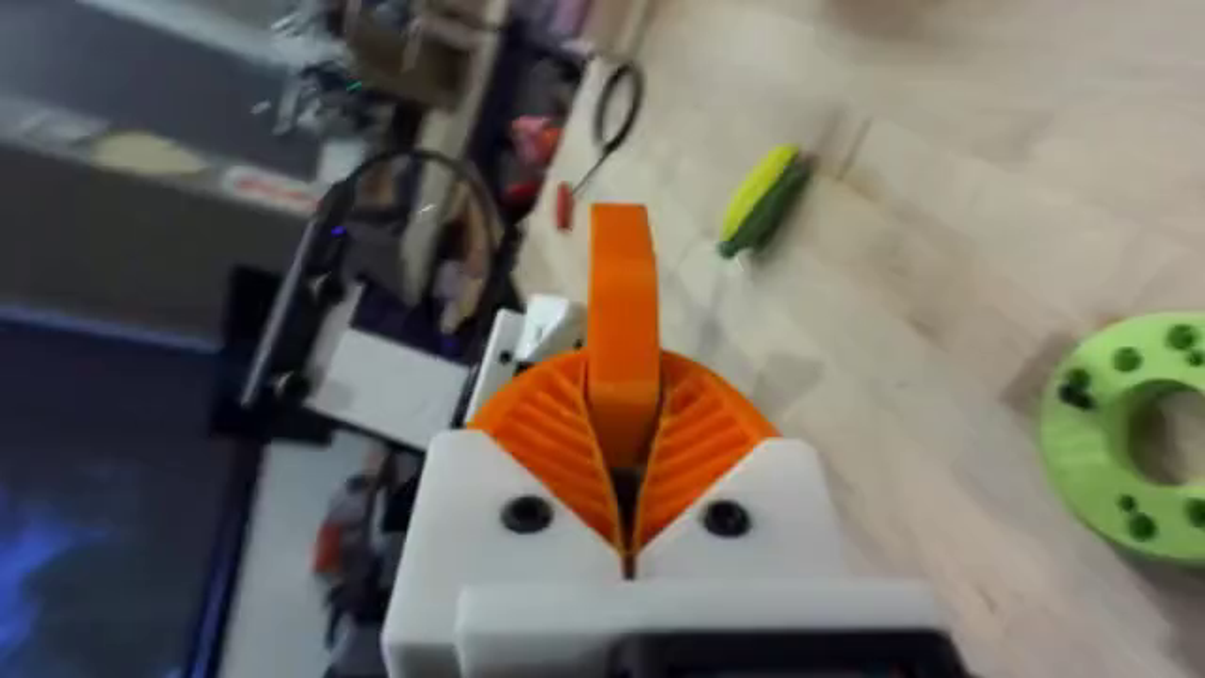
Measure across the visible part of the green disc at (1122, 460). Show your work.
Real size ≈ 8.3 cm
Opposite edges: (1122, 321), (1122, 545)
Size in pixels = 545 - 321 = 224 px
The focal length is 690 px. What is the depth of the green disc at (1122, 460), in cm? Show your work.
Depth = focal length · real size / size in pixels = 690 · 8.3 / 224 = 25.6 cm
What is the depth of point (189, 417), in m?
2.651
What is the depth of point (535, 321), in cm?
39.9
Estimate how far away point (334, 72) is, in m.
3.421
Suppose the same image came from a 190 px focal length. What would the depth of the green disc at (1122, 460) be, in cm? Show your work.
Depth = focal length · real size / size in pixels = 190 · 8.3 / 224 = 7.0 cm
